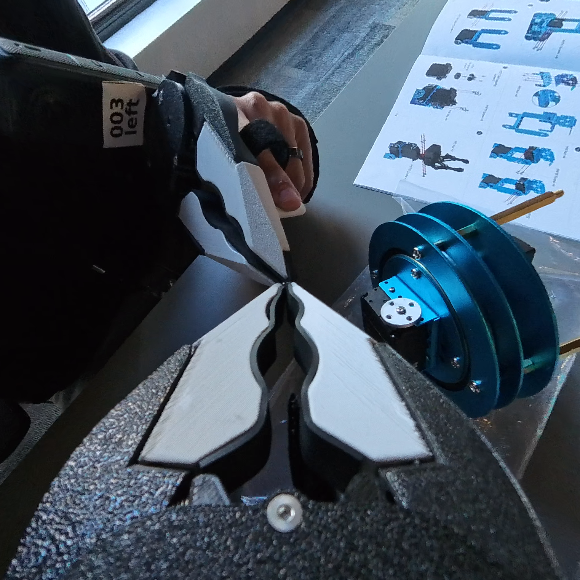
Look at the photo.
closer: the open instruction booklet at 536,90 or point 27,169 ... point 27,169
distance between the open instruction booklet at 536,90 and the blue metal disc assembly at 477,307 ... 34.4 cm
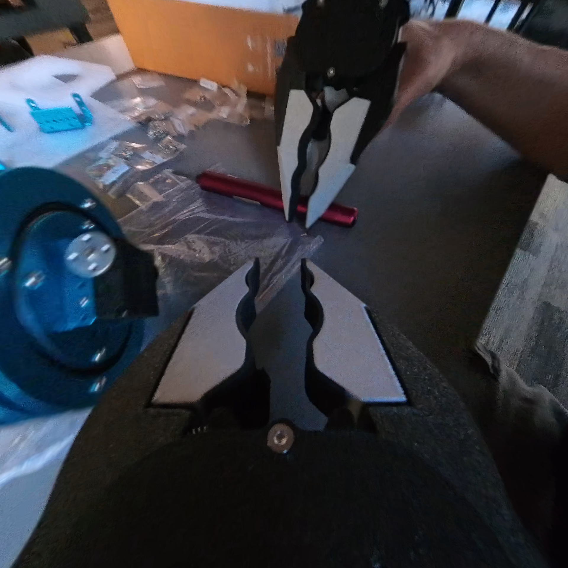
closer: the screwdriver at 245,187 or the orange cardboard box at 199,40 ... the screwdriver
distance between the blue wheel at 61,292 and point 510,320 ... 138.5 cm
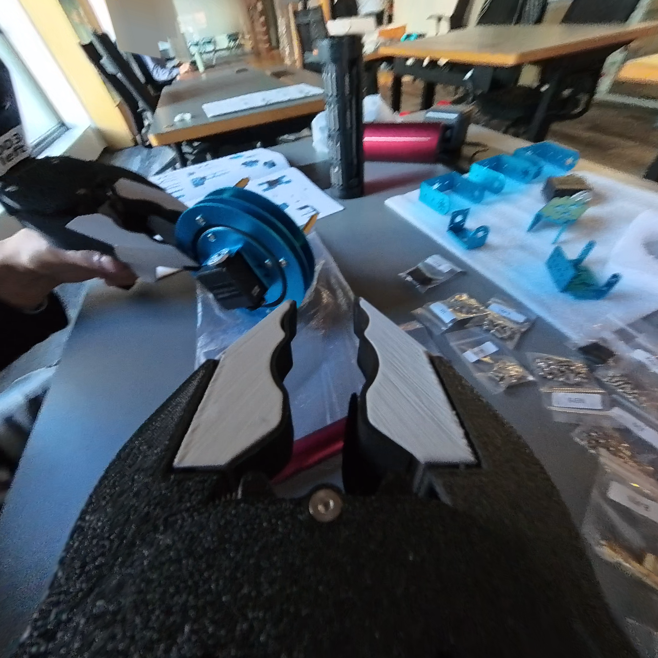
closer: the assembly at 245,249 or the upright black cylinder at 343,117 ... the assembly
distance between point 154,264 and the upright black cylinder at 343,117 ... 31.0 cm
